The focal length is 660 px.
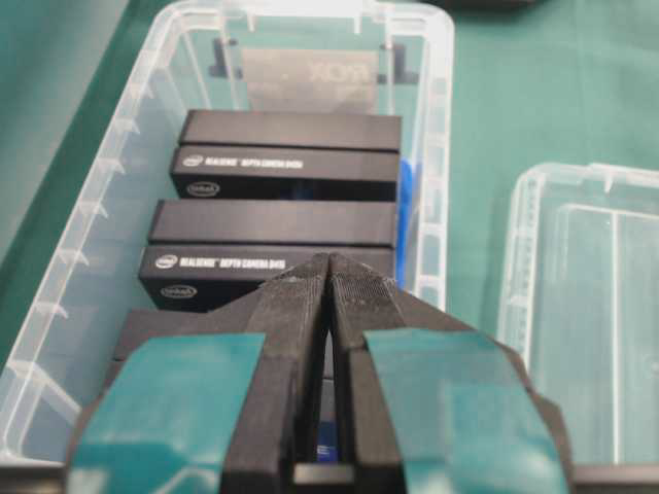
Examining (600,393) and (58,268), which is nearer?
(58,268)

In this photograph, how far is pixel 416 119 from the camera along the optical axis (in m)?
0.440

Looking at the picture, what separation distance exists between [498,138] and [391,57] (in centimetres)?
17.9

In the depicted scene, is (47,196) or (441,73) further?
(47,196)

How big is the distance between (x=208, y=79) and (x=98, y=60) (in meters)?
0.231

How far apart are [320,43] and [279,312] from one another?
34.2 centimetres

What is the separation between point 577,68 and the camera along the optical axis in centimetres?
60.4

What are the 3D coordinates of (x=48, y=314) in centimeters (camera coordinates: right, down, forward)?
(-12.1, 3.2, 29.5)

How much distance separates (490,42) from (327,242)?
0.367m

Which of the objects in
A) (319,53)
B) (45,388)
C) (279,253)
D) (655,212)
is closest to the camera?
(45,388)

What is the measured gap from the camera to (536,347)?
448mm

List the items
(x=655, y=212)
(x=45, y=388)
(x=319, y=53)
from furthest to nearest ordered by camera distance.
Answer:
(x=655, y=212)
(x=319, y=53)
(x=45, y=388)

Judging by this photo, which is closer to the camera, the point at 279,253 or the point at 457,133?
the point at 279,253

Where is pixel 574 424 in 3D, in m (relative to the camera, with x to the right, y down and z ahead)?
(0.164, 0.116, 0.417)

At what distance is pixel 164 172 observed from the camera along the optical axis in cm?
40.6

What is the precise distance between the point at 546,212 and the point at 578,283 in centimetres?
6.5

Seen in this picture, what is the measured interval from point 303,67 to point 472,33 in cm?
27.6

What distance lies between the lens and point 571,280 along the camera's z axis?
0.476 m

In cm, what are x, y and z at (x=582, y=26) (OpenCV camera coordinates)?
(25.9, -21.2, 63.8)

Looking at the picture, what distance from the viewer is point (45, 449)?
11.66 inches

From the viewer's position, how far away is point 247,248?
1.189 feet

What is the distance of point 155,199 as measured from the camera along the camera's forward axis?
0.395 m

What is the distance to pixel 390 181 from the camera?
0.388m
